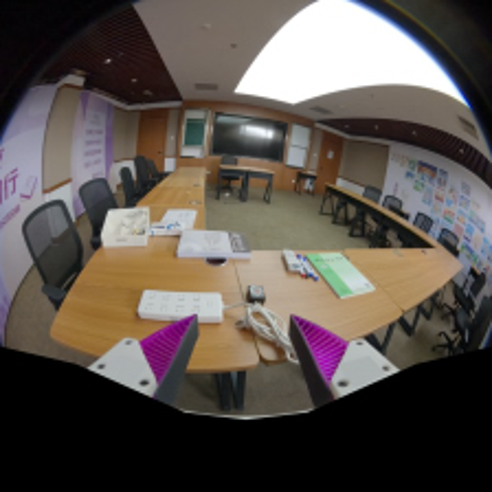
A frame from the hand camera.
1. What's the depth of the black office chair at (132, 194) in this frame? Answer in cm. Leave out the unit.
194.3
